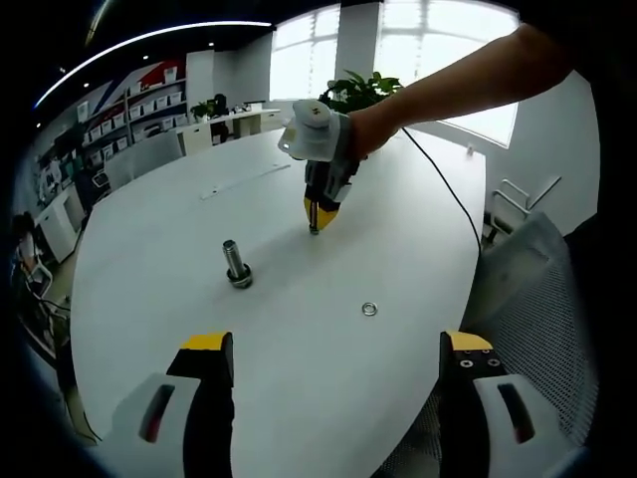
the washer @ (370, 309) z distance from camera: 24.7 cm.
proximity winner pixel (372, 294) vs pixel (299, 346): Pixel (299, 346).
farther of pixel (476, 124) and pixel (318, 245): Pixel (476, 124).
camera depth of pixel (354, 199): 46.2 cm.
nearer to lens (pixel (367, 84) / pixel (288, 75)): Pixel (367, 84).
